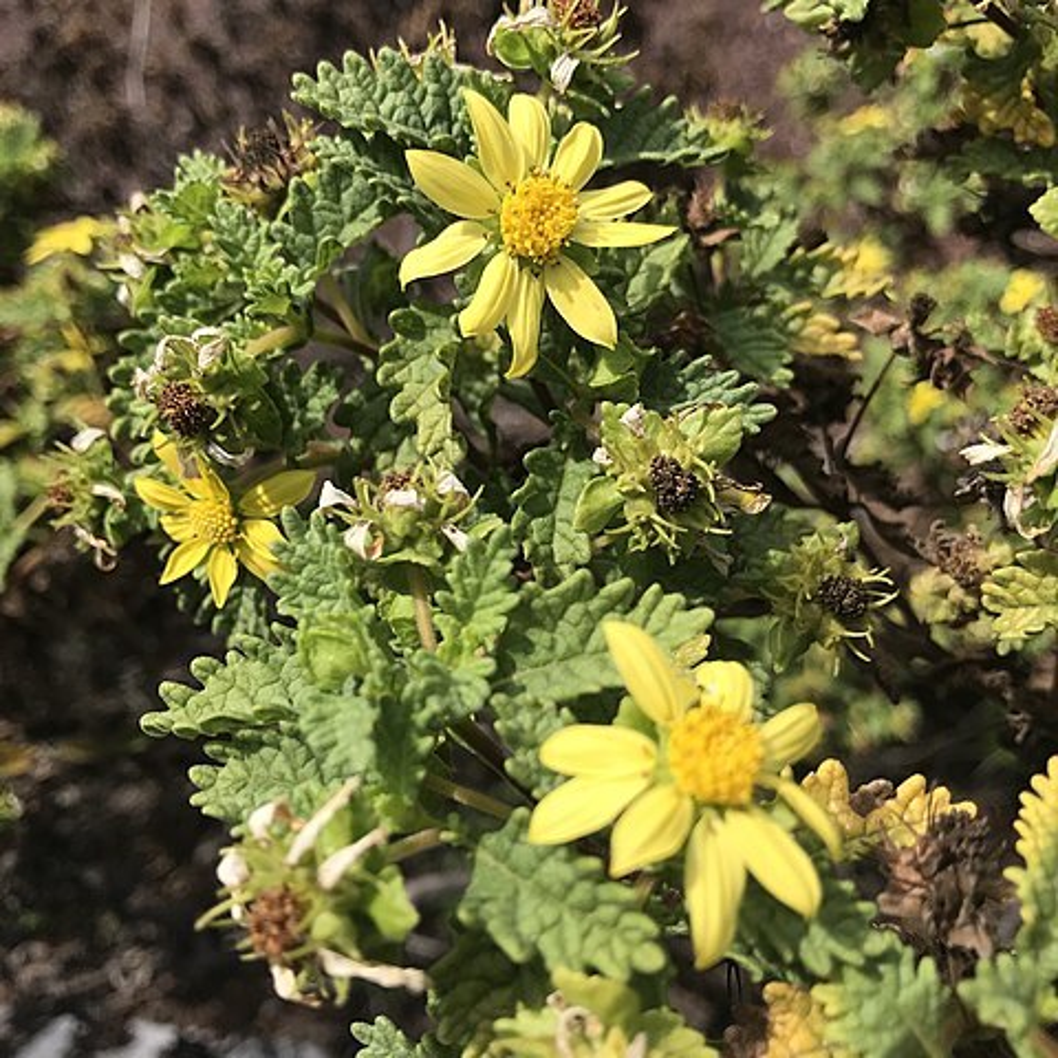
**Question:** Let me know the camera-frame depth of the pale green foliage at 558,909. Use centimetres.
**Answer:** I'd say 23.3 centimetres.

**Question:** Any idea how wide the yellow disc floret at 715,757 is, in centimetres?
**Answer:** Close to 1.2 centimetres.

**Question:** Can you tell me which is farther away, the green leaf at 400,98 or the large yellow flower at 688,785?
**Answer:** The green leaf is further away.

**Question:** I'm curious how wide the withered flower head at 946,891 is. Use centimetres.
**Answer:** Somewhere near 1.8 centimetres.

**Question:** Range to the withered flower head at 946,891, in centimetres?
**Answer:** 25.2 centimetres or so.

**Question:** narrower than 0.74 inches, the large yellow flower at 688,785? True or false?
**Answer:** False.

